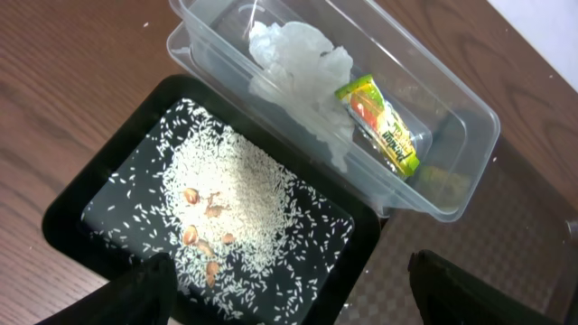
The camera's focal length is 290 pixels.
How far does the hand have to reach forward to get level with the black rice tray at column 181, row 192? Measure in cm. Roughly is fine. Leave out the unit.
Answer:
19
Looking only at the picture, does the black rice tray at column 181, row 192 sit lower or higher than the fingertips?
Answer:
higher
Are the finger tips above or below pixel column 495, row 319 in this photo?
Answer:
above
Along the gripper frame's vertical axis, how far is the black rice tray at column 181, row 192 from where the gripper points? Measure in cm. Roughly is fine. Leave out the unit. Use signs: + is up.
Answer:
-9
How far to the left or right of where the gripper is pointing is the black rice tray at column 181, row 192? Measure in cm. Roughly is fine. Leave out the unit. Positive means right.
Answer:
-11
